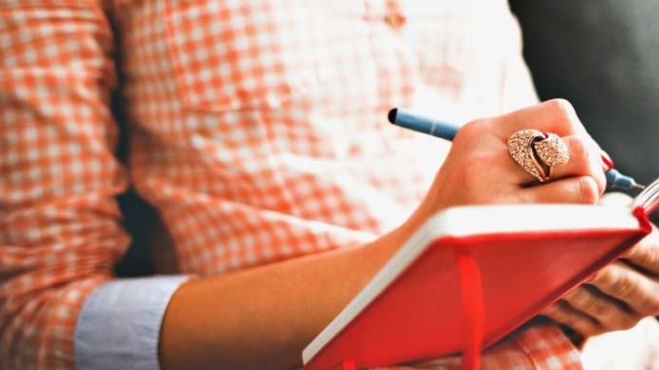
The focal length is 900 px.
[request] Which one is closer to the lens, the blue shirt cuff near (x=125, y=344) or the gold ring near (x=538, y=152), in this image?
[reply] the gold ring
[request] Which one is closer to the lens, the pen near (x=452, y=132) or the notebook cover near (x=439, y=294), in this image?
[reply] the notebook cover
[request] Figure out the length of the pen near (x=452, y=132).
[reply] 0.149 m
[request] How long is the gold ring near (x=538, y=152) from one end to the other?
[reply] 0.031 m
[request] In this image, is the gold ring near (x=538, y=152) narrower than 0.04 m?
[reply] yes
[request] How much is the distance from the gold ring near (x=538, y=152) to the notebook cover near (x=439, y=294)?
[reply] 0.098 m
